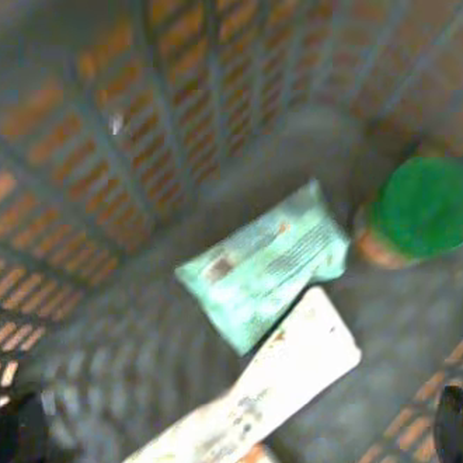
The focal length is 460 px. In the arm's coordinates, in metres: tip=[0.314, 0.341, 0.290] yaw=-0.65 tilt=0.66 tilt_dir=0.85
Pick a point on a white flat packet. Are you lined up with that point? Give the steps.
White flat packet: at (257, 386)
Where the gripper would land if it went straight down: (223, 365)
Offset right in the picture ≈ 0.024 m
Offset up in the picture ≈ -0.013 m
Picture right, in the arm's axes = (cos(yaw), sin(yaw)) = (cos(-0.65), sin(-0.65)) = (0.796, -0.605)
Picture up, in the arm's axes = (-sin(yaw), cos(yaw)) = (0.605, 0.796)
Move = offset right × picture right + offset up × picture up = 0.024 × (0.796, -0.605) + (-0.013) × (0.605, 0.796) = (0.011, -0.025) m
New position = tip + move = (0.314, 0.341) + (0.011, -0.025) = (0.325, 0.316) m
Distance to move = √(0.011² + (-0.025)²) = 0.027 m
Lined up (within 0.02 m)? 0.027 ≥ 0.02, so no
